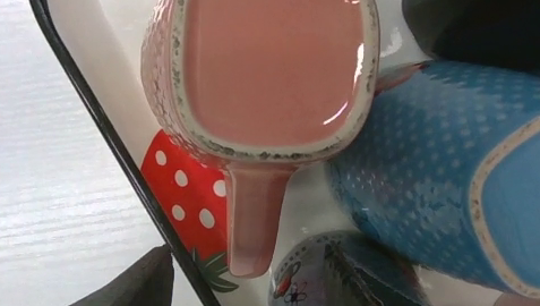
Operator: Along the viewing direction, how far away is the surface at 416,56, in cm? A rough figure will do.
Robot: 23 cm.
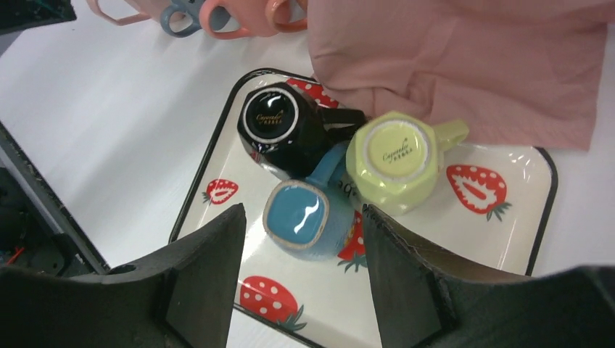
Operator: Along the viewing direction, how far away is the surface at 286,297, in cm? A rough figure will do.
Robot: 33 cm.
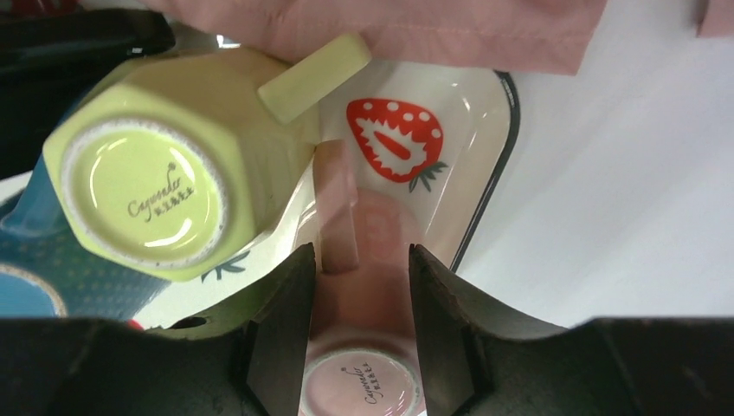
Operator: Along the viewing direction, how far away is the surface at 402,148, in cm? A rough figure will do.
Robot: 22 cm.
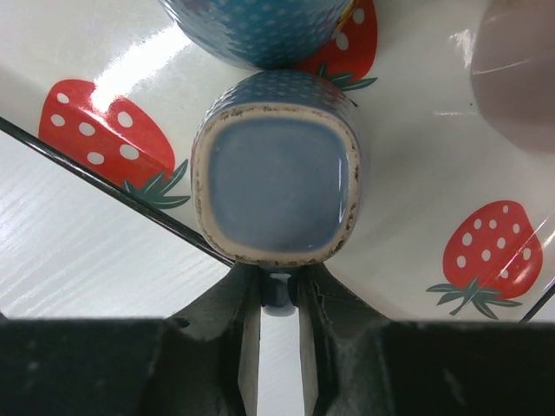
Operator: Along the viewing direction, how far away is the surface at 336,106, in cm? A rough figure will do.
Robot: 10 cm.
